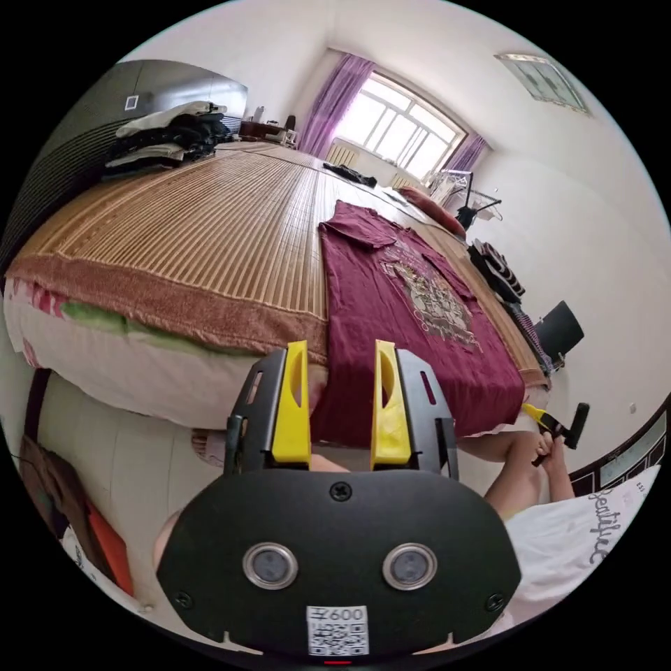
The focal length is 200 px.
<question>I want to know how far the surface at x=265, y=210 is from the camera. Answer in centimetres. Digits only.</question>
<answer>51.5</answer>
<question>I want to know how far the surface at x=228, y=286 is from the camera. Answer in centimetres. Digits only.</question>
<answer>32.0</answer>
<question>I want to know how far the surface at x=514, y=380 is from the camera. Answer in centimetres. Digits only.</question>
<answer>59.3</answer>
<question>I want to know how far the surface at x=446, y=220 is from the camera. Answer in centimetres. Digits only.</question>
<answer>185.8</answer>
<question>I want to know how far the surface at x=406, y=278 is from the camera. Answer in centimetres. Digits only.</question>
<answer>60.1</answer>
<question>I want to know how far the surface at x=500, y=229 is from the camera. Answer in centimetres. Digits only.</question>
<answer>296.9</answer>
